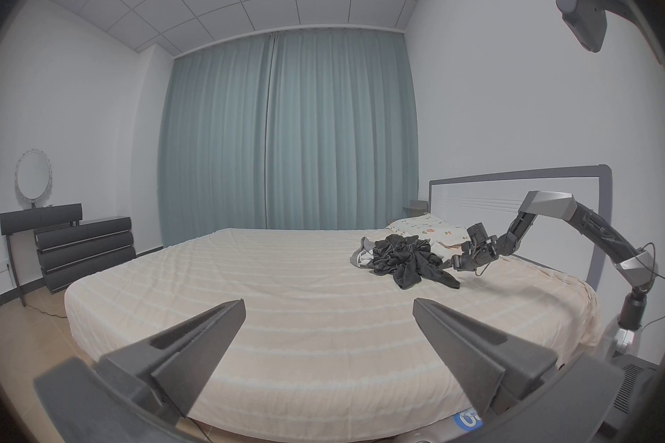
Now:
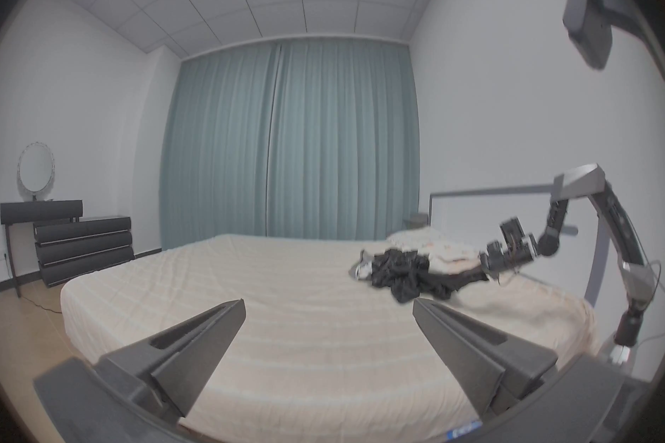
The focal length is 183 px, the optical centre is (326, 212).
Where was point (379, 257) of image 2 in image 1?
[380, 244]
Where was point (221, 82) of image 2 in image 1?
[215, 78]
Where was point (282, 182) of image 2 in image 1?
[280, 174]
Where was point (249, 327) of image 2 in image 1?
[253, 316]
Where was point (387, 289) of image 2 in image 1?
[389, 275]
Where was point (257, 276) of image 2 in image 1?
[259, 267]
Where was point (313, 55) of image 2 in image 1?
[307, 46]
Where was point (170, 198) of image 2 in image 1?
[169, 196]
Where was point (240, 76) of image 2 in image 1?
[234, 71]
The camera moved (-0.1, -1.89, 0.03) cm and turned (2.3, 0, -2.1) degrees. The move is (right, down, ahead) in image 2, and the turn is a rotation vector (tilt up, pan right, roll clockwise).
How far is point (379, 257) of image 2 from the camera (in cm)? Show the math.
In image 1: (380, 244)
Lens distortion: small
Corrected for the turn = (380, 244) rotated by (-2.3, 0, 2.1) degrees = (379, 254)
Disparity in y = 254 - 257 = -3 px, too small to triangulate
Depth by eye ≈ 79.0 cm
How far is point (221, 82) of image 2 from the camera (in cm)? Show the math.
In image 1: (215, 78)
Lens distortion: too large to triangulate
Depth by eye ≈ 188.8 cm
